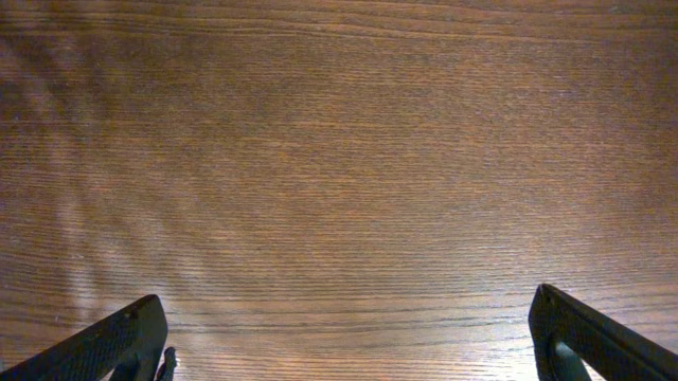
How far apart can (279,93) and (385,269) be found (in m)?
0.111

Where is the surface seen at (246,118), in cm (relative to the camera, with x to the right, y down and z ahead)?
(-5.0, -3.9, 18.2)

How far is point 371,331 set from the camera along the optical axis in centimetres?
19.5

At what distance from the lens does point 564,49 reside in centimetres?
17.7

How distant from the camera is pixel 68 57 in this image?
0.587ft

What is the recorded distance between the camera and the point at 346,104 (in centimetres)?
18.1

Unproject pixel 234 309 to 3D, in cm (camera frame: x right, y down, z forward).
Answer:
(-6.0, 6.7, 19.4)

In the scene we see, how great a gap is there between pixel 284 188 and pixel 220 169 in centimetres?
3.6

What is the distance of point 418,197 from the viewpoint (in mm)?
186

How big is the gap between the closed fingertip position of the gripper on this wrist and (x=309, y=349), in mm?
117

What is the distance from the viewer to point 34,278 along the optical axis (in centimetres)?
19.2

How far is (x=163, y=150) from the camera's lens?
0.184 metres

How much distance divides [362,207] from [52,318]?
188mm

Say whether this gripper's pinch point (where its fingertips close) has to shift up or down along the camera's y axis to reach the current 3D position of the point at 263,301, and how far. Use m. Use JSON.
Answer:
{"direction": "down", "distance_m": 0.028}

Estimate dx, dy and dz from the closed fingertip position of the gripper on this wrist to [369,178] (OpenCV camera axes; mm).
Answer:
(16, -41, 90)

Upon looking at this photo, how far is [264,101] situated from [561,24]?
15.9cm

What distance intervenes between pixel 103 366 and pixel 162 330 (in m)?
0.023

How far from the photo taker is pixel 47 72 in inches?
7.08

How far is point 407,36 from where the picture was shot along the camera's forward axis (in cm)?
17.7

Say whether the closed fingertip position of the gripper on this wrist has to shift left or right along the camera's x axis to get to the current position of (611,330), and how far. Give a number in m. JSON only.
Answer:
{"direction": "right", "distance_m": 0.053}

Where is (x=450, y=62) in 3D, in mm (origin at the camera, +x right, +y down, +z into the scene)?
(57, -67, 178)

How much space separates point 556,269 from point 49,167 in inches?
11.22
